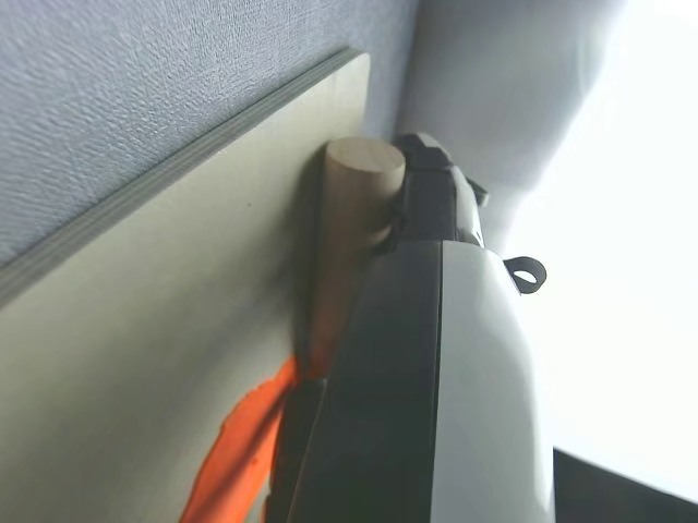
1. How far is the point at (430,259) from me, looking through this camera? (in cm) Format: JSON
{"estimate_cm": 7.4}
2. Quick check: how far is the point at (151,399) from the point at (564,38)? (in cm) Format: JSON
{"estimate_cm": 22.8}
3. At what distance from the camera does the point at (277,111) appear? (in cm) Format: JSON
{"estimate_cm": 8.6}
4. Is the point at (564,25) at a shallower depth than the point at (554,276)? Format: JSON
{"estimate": true}
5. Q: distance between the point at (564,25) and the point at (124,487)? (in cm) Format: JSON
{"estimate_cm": 24.7}
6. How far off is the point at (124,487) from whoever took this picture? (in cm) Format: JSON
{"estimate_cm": 7.9}
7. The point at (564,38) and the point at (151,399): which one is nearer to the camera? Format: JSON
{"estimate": "point at (151,399)"}
